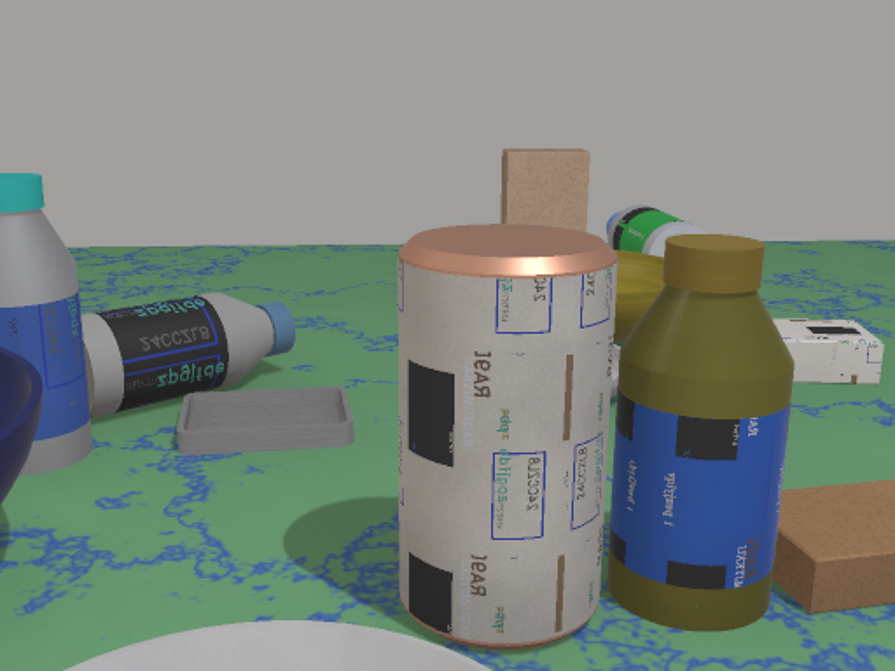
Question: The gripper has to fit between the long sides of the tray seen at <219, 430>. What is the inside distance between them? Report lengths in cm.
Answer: 5.2

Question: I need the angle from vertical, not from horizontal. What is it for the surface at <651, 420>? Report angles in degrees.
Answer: 0

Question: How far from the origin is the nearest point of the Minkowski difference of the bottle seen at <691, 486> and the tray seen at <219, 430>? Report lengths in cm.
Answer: 15.5

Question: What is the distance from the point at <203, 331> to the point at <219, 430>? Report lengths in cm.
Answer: 7.8

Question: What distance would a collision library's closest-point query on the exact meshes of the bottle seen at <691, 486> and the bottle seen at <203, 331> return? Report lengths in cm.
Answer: 24.8

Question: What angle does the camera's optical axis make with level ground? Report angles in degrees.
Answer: 15

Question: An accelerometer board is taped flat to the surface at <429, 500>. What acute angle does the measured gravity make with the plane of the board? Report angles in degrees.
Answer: 0

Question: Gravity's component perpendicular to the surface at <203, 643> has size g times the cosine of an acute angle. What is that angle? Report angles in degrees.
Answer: 58

